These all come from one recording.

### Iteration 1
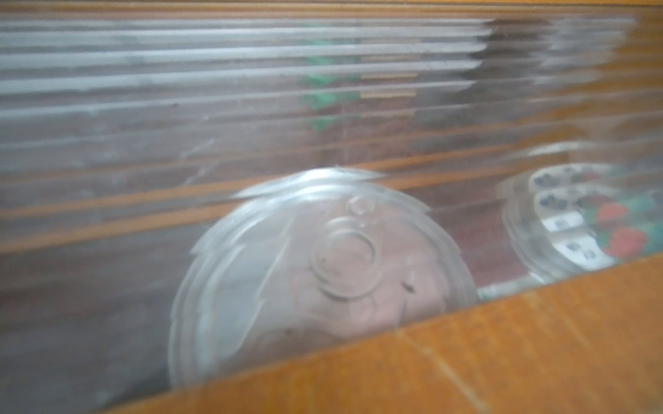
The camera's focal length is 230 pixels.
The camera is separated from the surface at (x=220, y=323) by 7.5 centimeters.
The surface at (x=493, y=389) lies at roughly 6.2 centimeters from the camera.

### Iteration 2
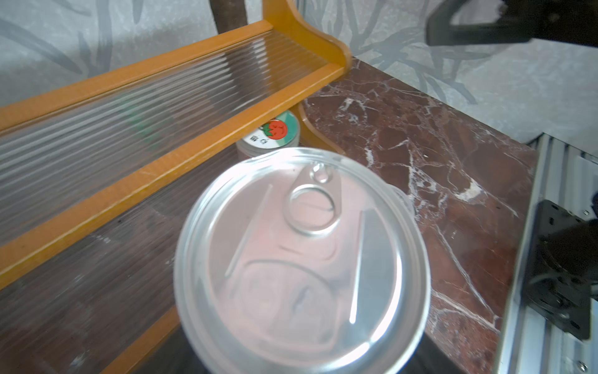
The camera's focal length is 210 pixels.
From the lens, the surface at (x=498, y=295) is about 28.3 centimeters away.

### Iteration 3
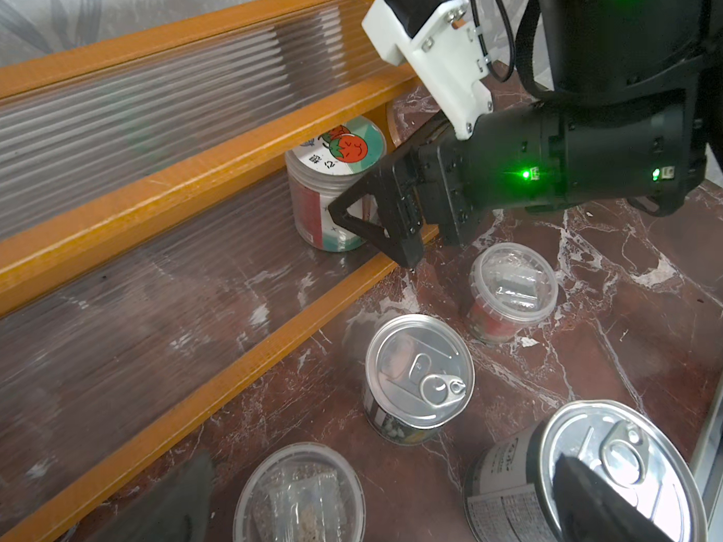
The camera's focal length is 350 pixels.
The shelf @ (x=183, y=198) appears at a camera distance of 18.0 centimeters.
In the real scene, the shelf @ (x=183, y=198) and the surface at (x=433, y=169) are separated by 13.4 centimeters, point to point.
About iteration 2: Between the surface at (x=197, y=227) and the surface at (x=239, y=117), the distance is 14.1 centimeters.
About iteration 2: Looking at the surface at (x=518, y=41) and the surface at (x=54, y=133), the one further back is the surface at (x=54, y=133).
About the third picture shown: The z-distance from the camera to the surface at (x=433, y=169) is 20.2 centimeters.
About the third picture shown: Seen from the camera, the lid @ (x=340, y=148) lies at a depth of 28.7 centimeters.
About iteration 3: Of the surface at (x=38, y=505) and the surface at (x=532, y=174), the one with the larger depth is the surface at (x=38, y=505).
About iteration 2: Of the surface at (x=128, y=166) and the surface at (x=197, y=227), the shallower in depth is the surface at (x=197, y=227).
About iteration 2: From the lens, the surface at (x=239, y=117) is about 18.9 centimeters away.
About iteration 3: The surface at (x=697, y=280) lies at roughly 37.1 centimeters from the camera.
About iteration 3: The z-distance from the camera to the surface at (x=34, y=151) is 19.2 centimeters.
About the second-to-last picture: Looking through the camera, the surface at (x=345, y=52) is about 24.3 centimeters away.
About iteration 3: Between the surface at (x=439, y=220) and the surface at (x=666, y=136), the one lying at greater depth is the surface at (x=439, y=220).
